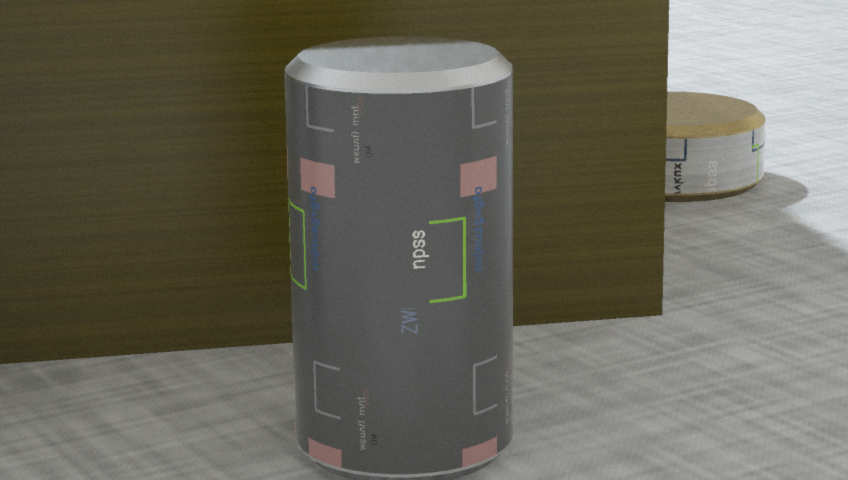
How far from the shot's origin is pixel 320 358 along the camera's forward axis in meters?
0.566

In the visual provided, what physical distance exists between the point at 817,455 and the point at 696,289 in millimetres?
170

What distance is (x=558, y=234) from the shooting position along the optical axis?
705 mm

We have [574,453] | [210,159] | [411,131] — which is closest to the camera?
[411,131]

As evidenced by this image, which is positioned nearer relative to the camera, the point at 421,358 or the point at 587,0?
the point at 421,358

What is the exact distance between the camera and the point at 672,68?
118.3 cm

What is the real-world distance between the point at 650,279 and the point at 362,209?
0.654 ft

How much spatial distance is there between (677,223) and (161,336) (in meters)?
0.259

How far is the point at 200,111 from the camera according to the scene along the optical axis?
0.667 meters

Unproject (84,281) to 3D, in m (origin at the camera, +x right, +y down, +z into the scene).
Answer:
(-0.117, 0.014, 0.675)

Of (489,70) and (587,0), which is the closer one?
(489,70)

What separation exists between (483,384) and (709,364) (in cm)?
12.8

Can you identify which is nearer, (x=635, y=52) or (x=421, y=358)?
(x=421, y=358)

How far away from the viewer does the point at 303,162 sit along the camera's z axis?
55.5cm

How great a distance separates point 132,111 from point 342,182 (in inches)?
5.59

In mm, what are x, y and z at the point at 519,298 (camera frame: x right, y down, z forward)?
(35, 21, 708)

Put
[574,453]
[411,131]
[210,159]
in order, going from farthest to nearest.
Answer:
[210,159] > [574,453] > [411,131]

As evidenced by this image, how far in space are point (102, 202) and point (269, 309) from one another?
0.070 metres

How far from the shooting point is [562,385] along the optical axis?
65.0 cm

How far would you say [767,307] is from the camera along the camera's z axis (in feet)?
2.391

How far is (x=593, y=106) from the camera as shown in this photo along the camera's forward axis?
0.694m

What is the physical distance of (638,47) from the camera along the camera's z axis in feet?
2.270

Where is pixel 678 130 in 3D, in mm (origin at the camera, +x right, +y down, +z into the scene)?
(113, -49, 868)
